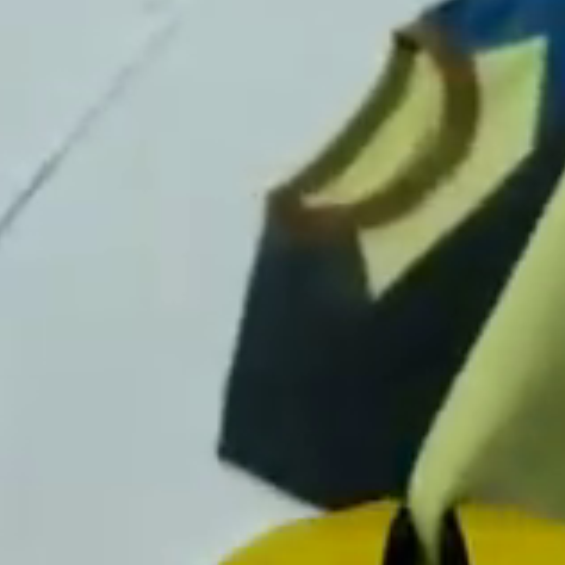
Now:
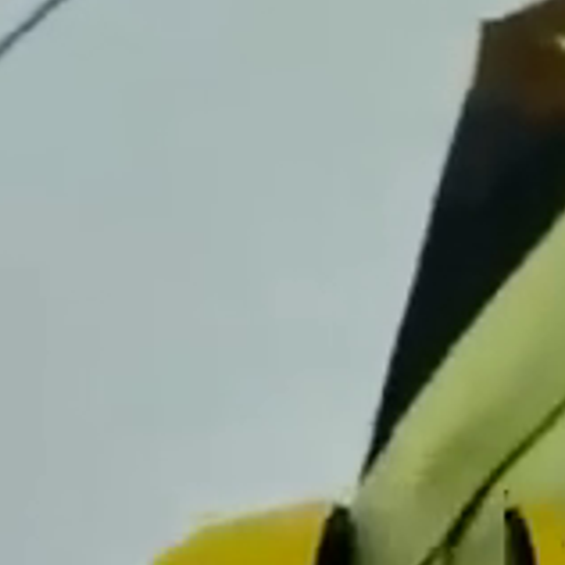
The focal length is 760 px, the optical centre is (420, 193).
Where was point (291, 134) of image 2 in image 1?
[172, 273]
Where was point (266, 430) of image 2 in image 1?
[172, 429]
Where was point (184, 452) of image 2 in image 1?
[135, 446]
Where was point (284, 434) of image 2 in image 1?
[180, 430]
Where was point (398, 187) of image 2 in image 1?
[226, 297]
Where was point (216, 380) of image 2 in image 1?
[147, 409]
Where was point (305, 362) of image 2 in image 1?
[188, 394]
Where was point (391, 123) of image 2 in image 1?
[222, 261]
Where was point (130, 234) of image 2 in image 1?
[96, 339]
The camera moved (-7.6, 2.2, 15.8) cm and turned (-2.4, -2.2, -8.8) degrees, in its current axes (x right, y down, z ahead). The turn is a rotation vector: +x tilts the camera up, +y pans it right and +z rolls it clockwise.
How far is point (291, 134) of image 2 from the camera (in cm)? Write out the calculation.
Same point in image 1: (172, 273)
Lens distortion: too large to triangulate
Depth ≈ 20.2 cm
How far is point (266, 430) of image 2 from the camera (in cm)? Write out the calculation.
Same point in image 1: (172, 429)
Lens distortion: too large to triangulate
Depth ≈ 15.4 cm
